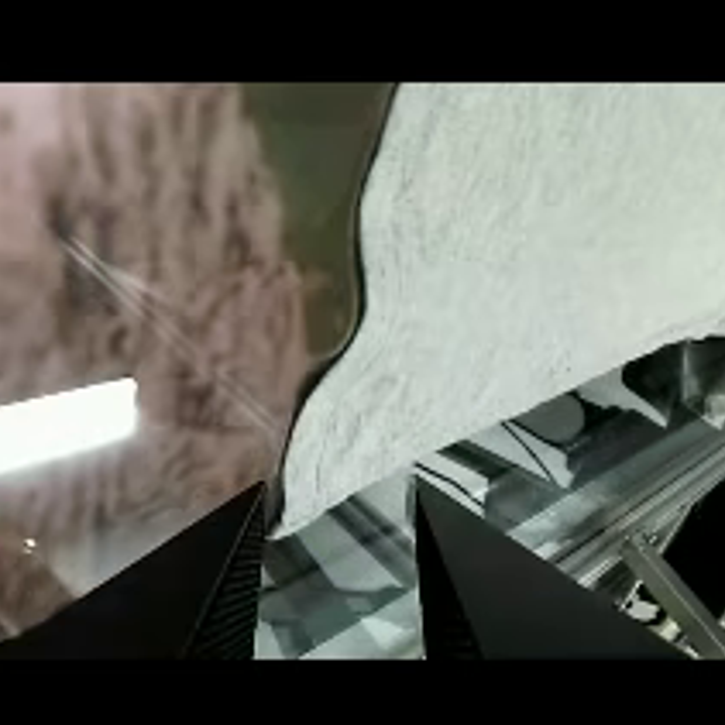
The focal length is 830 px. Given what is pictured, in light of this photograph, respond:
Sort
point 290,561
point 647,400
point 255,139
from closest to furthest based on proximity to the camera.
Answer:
point 255,139 < point 290,561 < point 647,400

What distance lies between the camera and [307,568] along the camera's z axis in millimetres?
330

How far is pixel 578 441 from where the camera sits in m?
0.491

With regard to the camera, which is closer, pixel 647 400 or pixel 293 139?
pixel 293 139

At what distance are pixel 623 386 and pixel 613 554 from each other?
0.185m

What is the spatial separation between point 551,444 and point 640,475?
0.194 m

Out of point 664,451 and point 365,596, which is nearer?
point 365,596

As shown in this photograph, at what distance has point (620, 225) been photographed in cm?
34.7

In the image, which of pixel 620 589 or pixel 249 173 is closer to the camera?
pixel 249 173

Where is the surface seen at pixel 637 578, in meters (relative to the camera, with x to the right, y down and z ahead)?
(0.216, 0.170, 0.652)

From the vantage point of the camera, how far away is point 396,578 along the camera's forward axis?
1.276ft

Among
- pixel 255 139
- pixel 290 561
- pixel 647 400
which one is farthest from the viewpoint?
pixel 647 400

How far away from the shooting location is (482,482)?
421mm

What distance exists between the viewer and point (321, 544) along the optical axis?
32.7 centimetres

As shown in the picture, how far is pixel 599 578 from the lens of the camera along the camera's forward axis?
63.8 cm

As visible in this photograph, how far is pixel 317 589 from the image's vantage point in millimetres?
343

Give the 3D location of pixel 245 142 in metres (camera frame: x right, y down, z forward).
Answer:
(-0.027, -0.051, 0.192)

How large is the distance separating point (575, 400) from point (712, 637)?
235 mm

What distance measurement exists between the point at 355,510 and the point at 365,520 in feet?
0.040

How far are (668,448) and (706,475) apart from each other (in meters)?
0.138

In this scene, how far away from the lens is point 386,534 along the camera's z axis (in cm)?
35.6

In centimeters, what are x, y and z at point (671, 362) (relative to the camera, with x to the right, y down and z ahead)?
(20.3, 0.0, 54.8)

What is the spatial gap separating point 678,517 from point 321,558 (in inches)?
19.54
